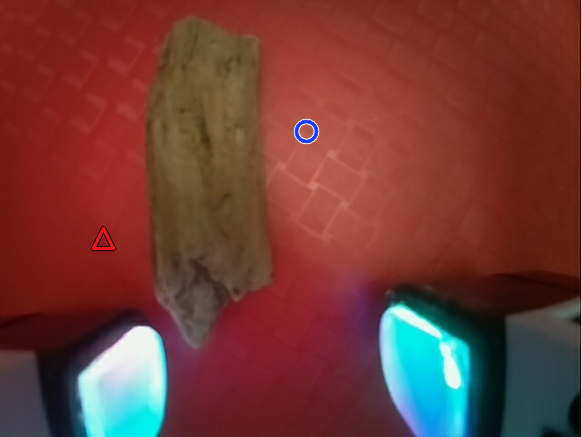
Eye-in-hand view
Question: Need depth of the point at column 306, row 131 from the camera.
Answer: roughly 6.7 cm

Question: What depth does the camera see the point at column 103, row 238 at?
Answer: roughly 6.6 cm

